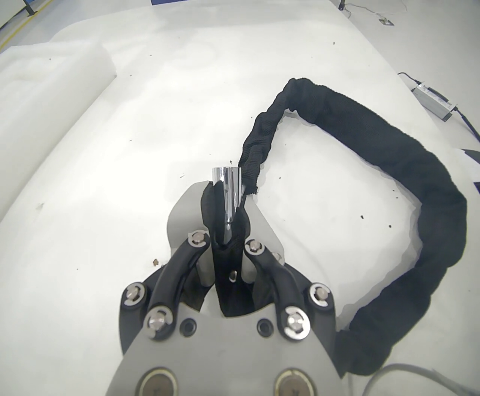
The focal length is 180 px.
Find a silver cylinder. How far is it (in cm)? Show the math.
Pixel: (229, 176)
Edge pixels: (226, 167), (230, 239)
Size in pixels = √((230 - 226)² + (239 - 167)²) = 72 px
Real size ≈ 4.7 cm
Depth = focal length · real size / size in pixels = 180 · 4.7 / 72 = 11.8 cm
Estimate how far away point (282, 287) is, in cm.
7.1
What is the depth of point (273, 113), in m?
0.16
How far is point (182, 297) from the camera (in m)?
0.07
